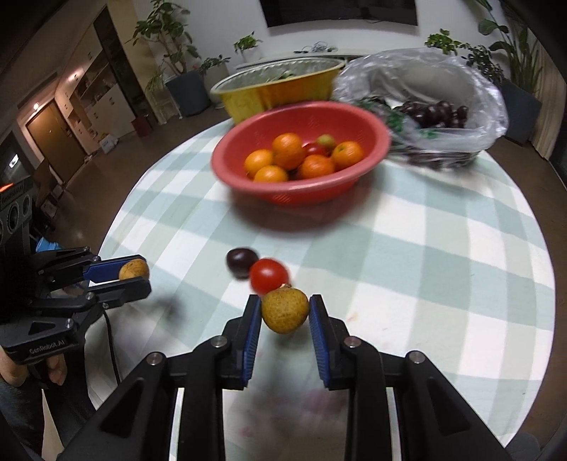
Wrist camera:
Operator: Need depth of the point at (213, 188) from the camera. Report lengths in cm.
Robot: 27.9
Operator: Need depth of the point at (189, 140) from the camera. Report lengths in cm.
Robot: 41.3
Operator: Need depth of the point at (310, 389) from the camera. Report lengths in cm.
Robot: 13.0
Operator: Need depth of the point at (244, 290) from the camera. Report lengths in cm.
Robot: 18.6
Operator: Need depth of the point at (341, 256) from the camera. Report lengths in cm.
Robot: 18.5
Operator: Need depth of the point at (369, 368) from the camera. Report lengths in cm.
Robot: 6.0
